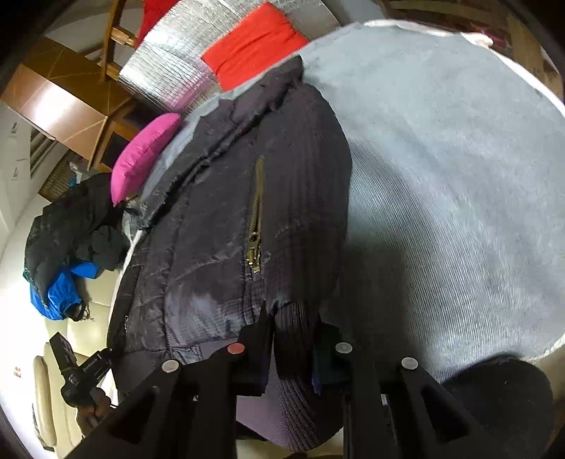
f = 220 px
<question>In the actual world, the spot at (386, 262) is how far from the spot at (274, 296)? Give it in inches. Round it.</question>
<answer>3 inches</answer>
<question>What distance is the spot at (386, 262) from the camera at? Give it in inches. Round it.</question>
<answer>5 inches</answer>
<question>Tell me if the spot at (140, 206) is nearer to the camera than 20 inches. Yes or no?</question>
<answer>no</answer>
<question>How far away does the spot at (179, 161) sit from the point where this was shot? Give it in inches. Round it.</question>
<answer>15 inches</answer>
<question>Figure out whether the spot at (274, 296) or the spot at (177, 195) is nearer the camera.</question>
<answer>the spot at (274, 296)</answer>
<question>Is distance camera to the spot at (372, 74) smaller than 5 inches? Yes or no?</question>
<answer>no</answer>
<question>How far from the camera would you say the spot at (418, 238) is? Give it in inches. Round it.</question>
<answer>4 inches</answer>
